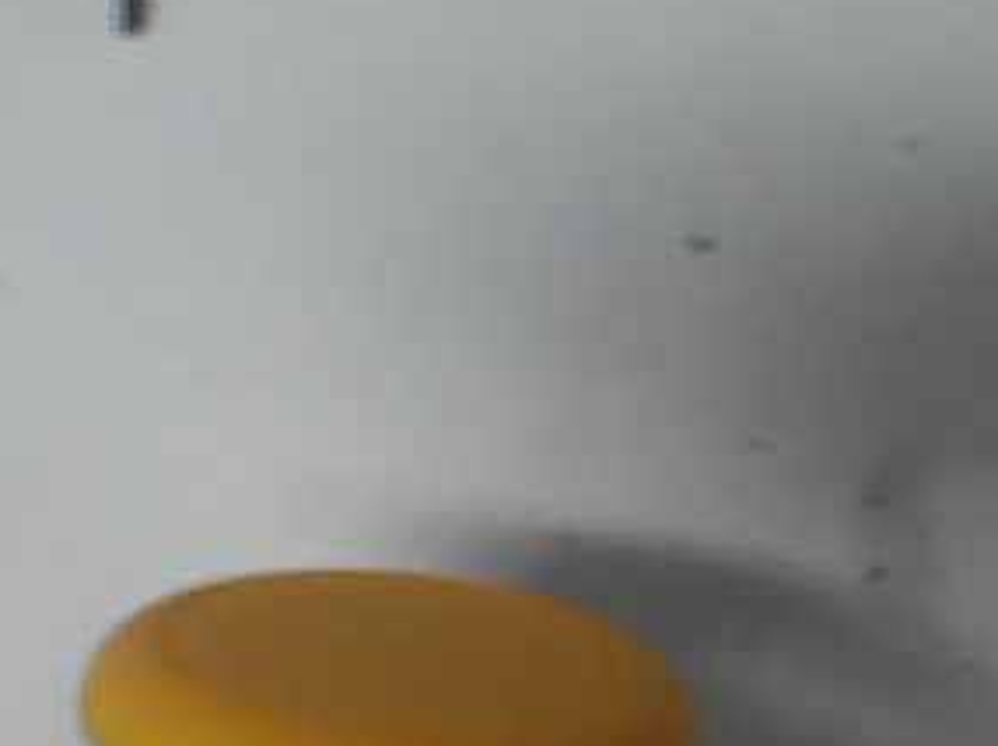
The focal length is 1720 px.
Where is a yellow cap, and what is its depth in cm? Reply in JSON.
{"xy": [386, 733], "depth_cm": 9.8}
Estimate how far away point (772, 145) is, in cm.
15.3
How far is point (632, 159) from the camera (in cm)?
15.6
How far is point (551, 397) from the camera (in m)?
0.16
